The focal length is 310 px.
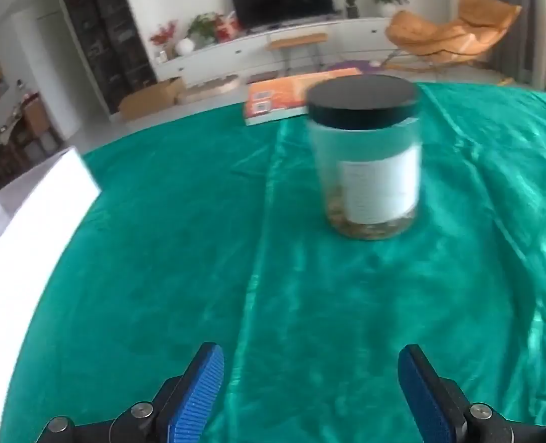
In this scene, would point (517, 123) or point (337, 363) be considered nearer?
point (337, 363)

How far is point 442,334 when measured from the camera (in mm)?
195

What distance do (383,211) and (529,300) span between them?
0.484 ft

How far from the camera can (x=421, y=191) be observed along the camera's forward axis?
296 millimetres

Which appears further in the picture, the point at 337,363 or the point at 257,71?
the point at 257,71

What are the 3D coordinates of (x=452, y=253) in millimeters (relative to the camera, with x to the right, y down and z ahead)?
(154, 24, 236)

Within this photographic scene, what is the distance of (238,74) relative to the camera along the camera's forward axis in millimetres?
2624

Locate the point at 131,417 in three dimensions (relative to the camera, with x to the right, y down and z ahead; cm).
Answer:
(-4.2, 5.2, 6.8)

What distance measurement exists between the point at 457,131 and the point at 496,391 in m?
0.31

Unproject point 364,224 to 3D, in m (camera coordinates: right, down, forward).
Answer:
(0.082, 0.002, 0.272)

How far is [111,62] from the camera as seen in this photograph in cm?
273.6

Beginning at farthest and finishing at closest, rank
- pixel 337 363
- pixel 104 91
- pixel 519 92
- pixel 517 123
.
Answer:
pixel 104 91 → pixel 519 92 → pixel 517 123 → pixel 337 363

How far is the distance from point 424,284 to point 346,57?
2.59 metres

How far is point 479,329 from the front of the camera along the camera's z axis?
184 millimetres

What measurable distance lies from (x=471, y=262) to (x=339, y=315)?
123 millimetres

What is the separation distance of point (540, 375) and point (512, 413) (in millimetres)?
36

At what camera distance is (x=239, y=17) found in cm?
235.5

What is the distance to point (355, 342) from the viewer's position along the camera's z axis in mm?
219

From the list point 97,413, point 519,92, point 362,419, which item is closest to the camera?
point 362,419

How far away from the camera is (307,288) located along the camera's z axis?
270 millimetres

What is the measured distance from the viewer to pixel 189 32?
8.168 feet

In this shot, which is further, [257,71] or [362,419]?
[257,71]

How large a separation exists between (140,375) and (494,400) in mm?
309
